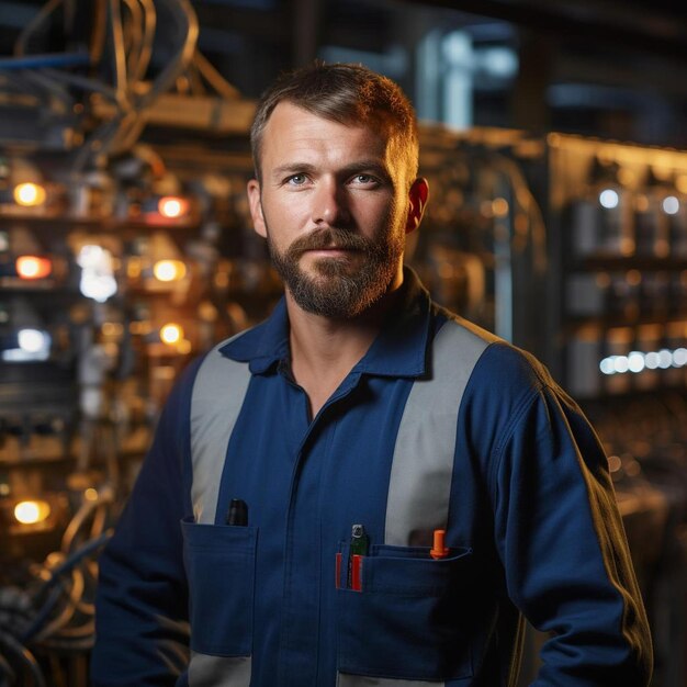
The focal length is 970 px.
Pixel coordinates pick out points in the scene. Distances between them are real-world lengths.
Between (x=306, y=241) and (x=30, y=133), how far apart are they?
1.04 m

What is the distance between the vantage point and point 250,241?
2.45 m

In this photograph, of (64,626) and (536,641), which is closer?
(64,626)

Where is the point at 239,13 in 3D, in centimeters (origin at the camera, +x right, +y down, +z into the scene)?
(-53, -170, 498)

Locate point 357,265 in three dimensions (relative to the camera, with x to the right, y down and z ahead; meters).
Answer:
(0.02, -0.11, 1.31)

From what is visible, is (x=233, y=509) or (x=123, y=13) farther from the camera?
(x=123, y=13)

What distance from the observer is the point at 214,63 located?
533 centimetres

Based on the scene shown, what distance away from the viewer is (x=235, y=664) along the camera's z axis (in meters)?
1.35

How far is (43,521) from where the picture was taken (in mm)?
2076

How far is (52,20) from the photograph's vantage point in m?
2.17

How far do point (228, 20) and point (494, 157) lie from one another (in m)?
2.49

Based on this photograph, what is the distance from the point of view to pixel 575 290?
308 cm

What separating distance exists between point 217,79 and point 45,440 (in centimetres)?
102

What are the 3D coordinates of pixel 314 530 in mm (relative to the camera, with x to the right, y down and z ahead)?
(-40, 255, 1318)

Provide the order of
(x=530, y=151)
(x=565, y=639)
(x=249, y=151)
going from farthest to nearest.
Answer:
(x=530, y=151) > (x=249, y=151) > (x=565, y=639)

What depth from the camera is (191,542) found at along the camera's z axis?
140 cm

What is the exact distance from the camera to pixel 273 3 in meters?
5.23

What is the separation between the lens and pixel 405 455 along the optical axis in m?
1.29

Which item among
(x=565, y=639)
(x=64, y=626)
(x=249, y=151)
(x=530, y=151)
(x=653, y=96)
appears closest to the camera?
(x=565, y=639)

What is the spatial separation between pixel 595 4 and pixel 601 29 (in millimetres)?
1742

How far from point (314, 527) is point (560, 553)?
1.09 feet

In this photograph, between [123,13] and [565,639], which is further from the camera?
[123,13]

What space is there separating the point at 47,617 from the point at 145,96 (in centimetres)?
112
